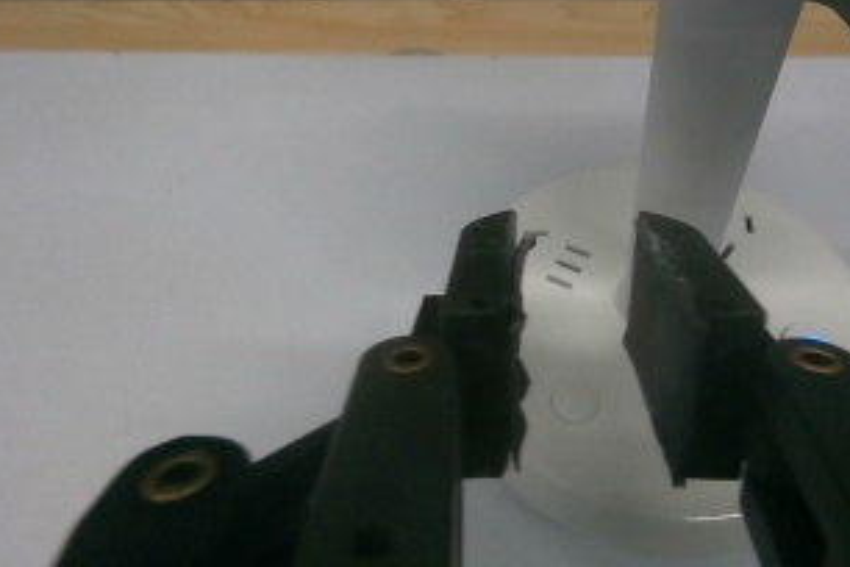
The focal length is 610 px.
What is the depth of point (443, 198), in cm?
24.0
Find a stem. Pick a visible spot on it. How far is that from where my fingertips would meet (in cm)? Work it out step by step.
Where the fingertips would meet: at (563, 268), depth ≈ 11.2 cm
Stem: at (715, 79), depth ≈ 10.6 cm
Forward = object depth - fingertip depth = 10.6 - 11.2 = -0.6 cm
Right of the fingertips ≈ 2.6 cm
Down from the fingertips ≈ -3.3 cm
Distance = √(forward² + right² + down²) = √((-0.6)² + 2.6² + (-3.3)²) = 4.2 cm
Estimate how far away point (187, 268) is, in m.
0.22
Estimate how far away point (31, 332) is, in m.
0.20
